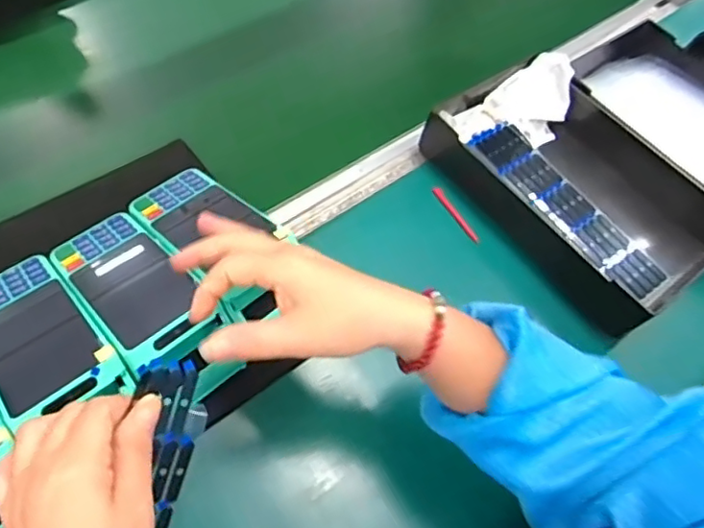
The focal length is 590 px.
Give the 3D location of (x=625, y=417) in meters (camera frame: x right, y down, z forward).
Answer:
(0.152, 0.085, 0.362)

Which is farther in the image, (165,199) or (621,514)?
(165,199)

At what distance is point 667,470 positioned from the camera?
338 millimetres

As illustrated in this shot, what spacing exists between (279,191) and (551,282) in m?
0.461

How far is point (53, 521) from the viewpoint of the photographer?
0.249 m

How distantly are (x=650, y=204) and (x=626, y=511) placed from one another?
36.5 cm

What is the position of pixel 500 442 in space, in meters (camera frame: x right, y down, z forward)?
(0.082, 0.099, 0.357)

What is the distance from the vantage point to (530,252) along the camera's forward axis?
554 millimetres

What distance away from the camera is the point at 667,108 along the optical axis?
2.169 feet

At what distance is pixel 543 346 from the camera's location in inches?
14.14

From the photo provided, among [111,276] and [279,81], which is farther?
[279,81]

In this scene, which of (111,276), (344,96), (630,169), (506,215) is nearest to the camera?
(111,276)

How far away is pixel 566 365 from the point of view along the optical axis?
1.190ft

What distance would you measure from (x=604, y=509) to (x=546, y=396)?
0.069 meters

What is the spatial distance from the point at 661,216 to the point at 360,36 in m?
0.453

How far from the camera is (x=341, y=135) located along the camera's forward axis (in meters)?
0.870

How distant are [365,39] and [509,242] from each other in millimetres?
416

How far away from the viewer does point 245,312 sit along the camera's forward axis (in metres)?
0.433

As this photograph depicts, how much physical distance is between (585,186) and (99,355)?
0.518 meters

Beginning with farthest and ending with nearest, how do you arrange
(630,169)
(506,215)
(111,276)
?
(630,169) > (506,215) > (111,276)

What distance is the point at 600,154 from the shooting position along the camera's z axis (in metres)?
0.628

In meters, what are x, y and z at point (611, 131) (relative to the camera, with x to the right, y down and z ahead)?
(0.255, -0.134, 0.610)

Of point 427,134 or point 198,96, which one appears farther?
point 198,96
